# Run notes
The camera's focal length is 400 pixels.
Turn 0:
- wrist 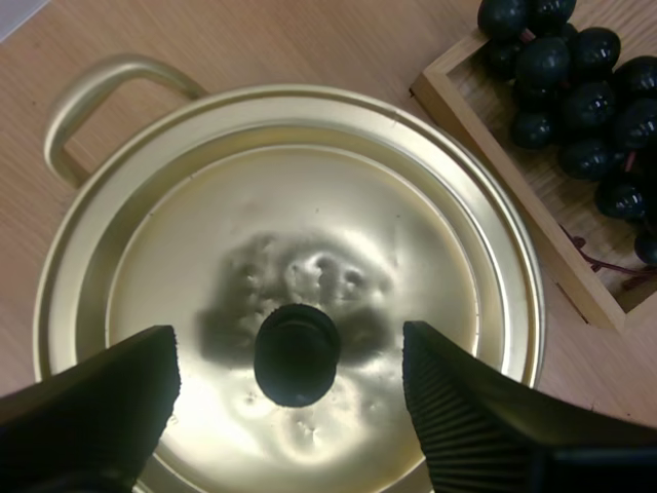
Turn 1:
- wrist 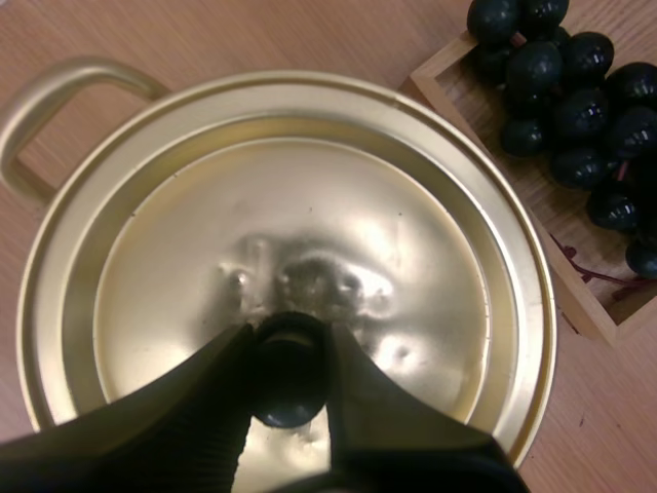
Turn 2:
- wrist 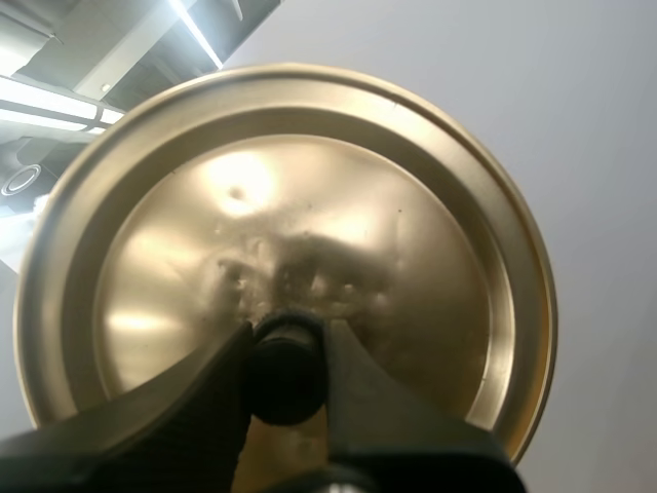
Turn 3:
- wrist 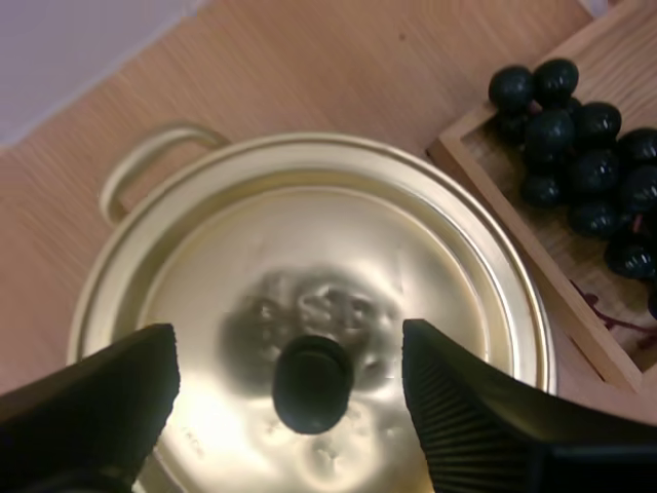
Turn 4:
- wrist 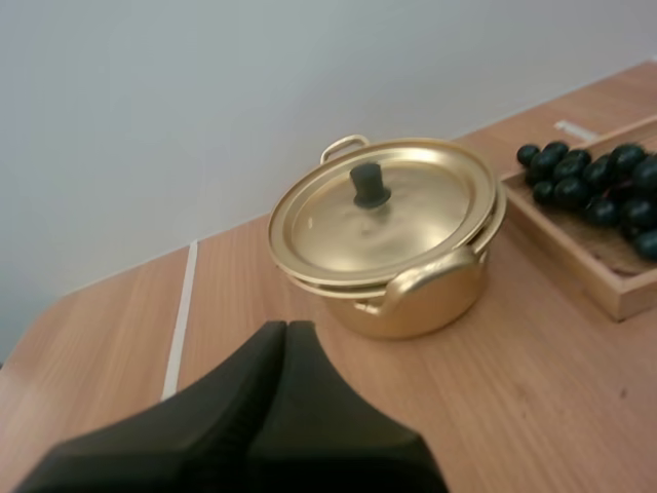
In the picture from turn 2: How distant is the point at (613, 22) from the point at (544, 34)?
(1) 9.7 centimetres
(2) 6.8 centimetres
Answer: 2
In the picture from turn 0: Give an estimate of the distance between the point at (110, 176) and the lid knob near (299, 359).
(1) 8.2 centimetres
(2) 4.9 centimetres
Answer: 1
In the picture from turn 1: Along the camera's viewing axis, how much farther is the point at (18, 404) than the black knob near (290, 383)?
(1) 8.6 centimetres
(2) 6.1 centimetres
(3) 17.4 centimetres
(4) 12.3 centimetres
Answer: 1
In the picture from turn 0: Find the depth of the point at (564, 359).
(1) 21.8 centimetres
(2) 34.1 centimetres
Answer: 1
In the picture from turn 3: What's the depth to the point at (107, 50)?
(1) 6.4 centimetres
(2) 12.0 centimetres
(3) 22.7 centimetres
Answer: 3
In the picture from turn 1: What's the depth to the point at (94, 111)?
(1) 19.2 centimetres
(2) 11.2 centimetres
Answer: 1
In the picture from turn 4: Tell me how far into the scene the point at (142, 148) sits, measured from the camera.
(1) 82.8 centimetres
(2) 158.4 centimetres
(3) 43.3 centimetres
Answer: 3
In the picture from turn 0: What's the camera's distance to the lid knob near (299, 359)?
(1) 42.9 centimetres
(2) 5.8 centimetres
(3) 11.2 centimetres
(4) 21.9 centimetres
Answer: 3
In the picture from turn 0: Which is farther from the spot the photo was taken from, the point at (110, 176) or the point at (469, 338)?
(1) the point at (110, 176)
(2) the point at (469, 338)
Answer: 2
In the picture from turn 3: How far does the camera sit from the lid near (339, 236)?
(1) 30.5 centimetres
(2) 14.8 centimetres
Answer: 2
